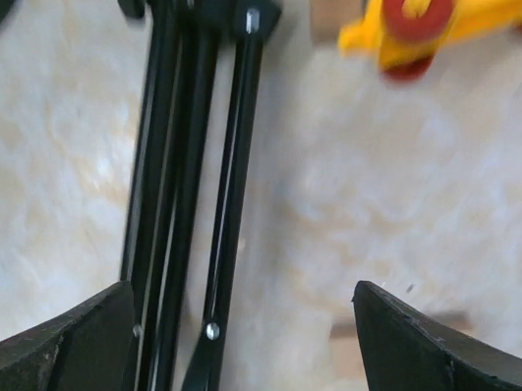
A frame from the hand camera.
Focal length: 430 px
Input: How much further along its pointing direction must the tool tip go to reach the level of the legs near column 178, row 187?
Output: 6.7cm
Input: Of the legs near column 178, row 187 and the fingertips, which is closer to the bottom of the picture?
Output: The fingertips
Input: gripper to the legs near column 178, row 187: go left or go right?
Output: Left
